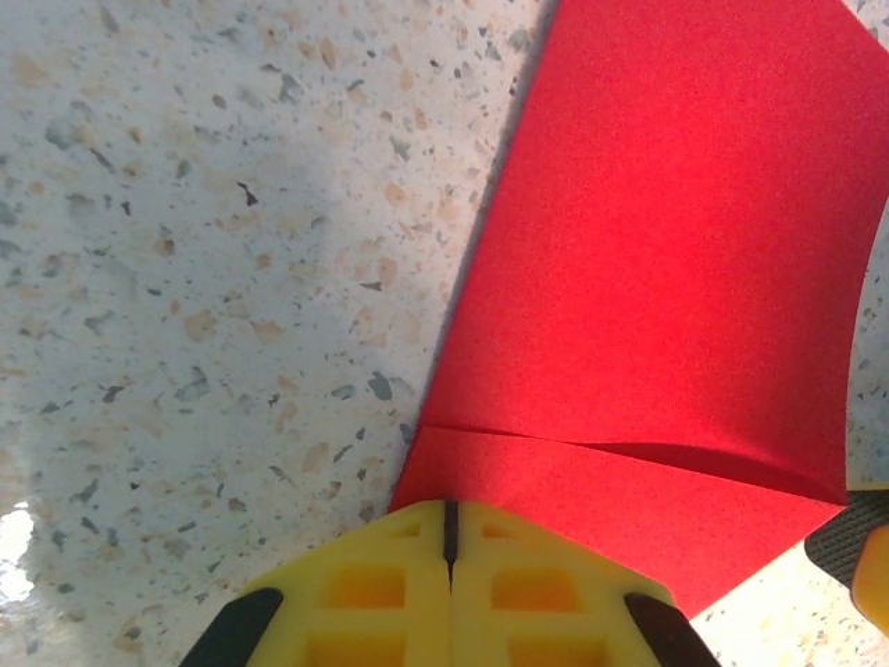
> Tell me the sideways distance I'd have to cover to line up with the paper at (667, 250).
Right by 1.6 inches.
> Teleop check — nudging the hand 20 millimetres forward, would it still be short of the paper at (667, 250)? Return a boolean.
True
